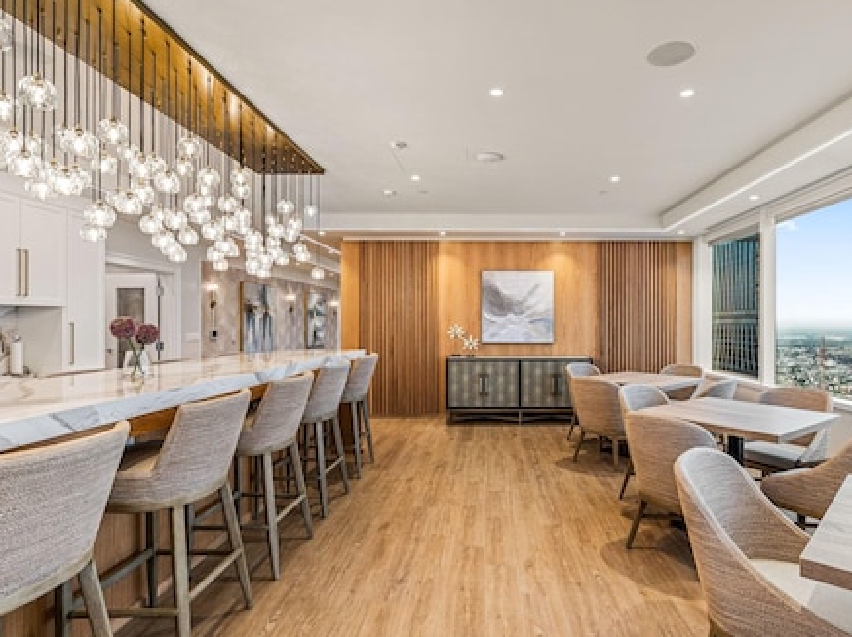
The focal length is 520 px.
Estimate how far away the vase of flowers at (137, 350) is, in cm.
258.0
